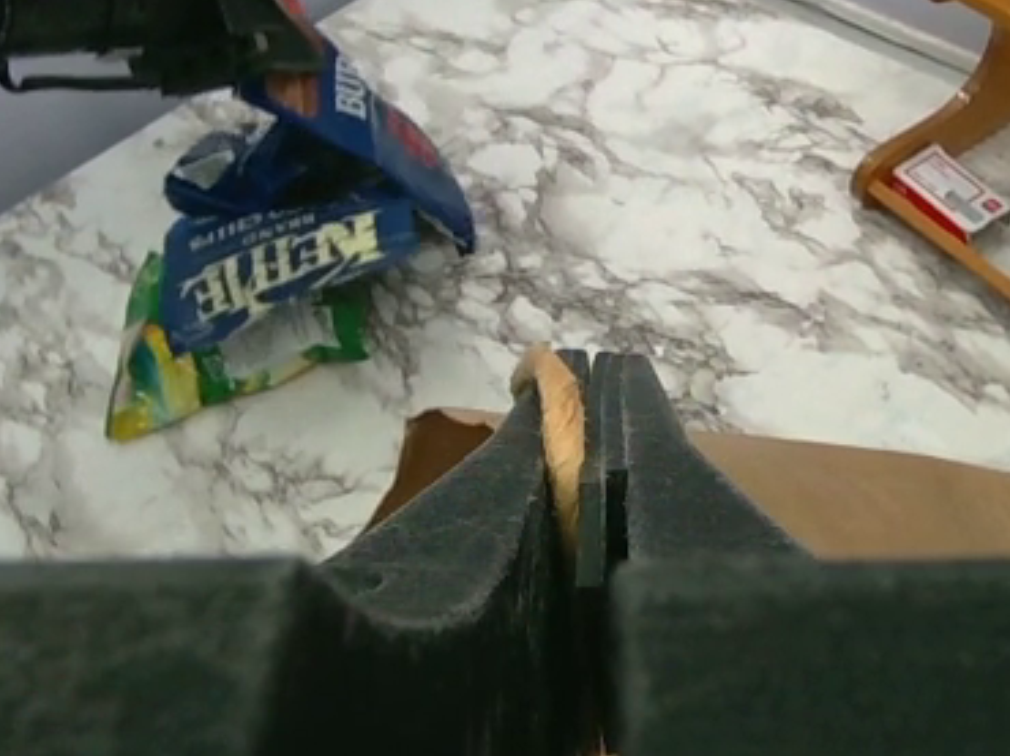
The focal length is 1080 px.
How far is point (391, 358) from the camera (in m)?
0.638
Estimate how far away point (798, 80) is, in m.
0.778
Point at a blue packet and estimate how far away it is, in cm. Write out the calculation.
Position in the image: (247, 266)
Edges: (162, 291), (412, 223)
Size in pixels = √((412 − 162)² + (291 − 223)²) = 259 px
Real size ≈ 14.6 cm
Depth = focal length × real size ÷ size in pixels = 1080 × 14.6 ÷ 259 = 60.9 cm
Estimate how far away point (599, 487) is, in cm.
9.5
